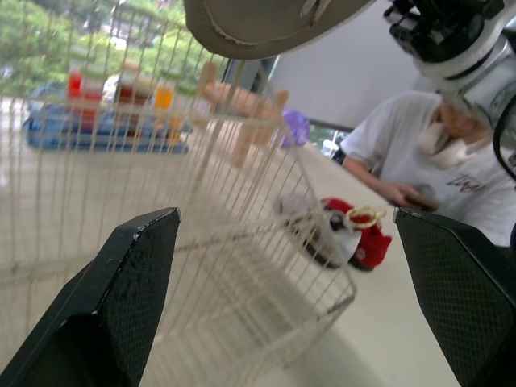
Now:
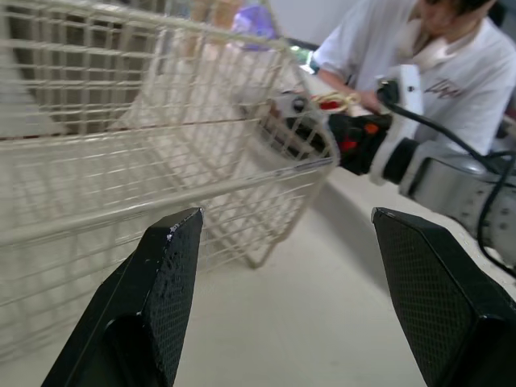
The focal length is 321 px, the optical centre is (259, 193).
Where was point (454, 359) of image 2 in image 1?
on the gripper
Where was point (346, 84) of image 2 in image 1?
[370, 171]
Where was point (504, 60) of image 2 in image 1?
out of view
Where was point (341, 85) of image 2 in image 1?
[366, 173]
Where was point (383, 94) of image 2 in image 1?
moved
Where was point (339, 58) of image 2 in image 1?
[365, 148]
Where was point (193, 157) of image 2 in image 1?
[241, 273]
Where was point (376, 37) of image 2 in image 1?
[400, 133]
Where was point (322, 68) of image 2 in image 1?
[348, 156]
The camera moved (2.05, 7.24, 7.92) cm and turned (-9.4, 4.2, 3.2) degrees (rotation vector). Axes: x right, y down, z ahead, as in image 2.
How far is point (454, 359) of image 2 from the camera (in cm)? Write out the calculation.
In image 1: it moves with the camera, so can't triangulate
Depth ≈ 6.2 cm
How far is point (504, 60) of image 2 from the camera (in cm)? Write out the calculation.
In image 1: out of view, so can't triangulate
Depth ≈ 83.1 cm
